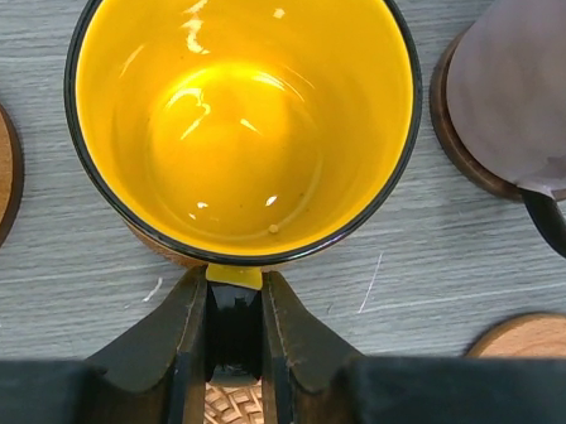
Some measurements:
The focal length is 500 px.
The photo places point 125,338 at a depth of 8.8 cm.
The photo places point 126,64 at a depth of 13.7 cm.
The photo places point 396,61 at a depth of 13.1 cm.
